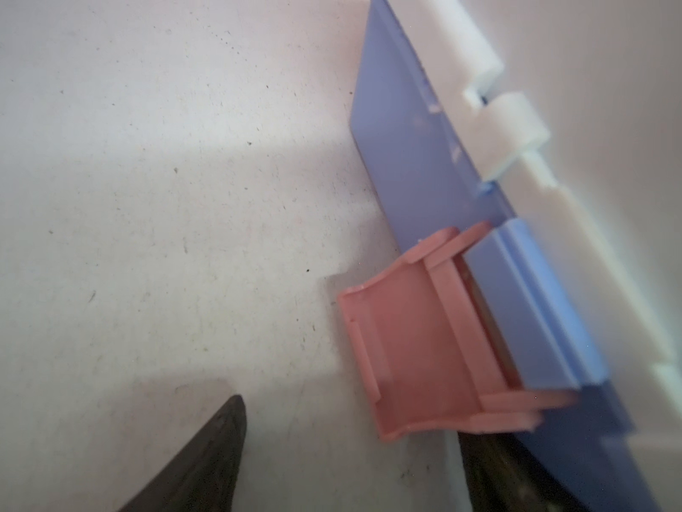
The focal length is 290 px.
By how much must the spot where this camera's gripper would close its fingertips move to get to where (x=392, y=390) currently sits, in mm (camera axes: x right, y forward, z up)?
(15, 1, 7)

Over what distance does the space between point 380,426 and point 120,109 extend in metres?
0.174

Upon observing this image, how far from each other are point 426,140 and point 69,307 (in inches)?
5.29

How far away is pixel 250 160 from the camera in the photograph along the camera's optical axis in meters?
0.140

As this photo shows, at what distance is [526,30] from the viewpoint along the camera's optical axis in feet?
0.193

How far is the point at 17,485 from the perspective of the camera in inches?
3.40

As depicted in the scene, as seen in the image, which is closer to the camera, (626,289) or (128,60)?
(626,289)

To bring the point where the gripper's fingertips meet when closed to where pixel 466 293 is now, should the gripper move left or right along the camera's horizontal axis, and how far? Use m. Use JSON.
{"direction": "right", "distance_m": 0.028}

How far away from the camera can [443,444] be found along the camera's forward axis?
0.107 m

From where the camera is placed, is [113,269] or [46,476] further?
[113,269]

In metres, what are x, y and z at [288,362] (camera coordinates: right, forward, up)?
(-0.020, 0.110, -0.037)

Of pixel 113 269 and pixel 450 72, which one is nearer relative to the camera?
pixel 450 72

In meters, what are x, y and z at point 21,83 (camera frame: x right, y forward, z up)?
(-0.148, 0.136, 0.075)

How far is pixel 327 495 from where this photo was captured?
9.6cm

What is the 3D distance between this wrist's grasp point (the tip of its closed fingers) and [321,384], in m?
0.017

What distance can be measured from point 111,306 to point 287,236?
68 mm

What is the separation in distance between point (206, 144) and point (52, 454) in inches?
4.70

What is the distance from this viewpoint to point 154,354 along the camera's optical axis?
0.104 meters

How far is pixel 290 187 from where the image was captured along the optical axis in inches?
5.45

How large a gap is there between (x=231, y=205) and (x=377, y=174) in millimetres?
68

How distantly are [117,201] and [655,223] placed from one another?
165 mm

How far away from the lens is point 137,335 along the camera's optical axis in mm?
105

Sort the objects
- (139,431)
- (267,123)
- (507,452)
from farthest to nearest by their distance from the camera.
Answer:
(267,123), (139,431), (507,452)

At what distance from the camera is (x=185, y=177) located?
5.15 inches

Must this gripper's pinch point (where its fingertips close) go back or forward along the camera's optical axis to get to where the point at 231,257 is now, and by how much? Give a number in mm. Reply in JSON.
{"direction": "forward", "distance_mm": 26}

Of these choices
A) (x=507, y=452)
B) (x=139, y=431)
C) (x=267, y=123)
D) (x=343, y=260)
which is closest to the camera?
(x=507, y=452)

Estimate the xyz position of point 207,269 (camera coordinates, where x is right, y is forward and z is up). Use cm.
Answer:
(-5.4, 11.8, -0.5)
